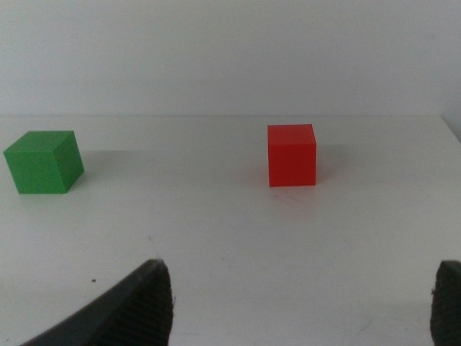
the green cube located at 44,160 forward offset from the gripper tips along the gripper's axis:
317 mm
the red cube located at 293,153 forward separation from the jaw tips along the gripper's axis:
322 mm
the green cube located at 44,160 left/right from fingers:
left: 247 mm
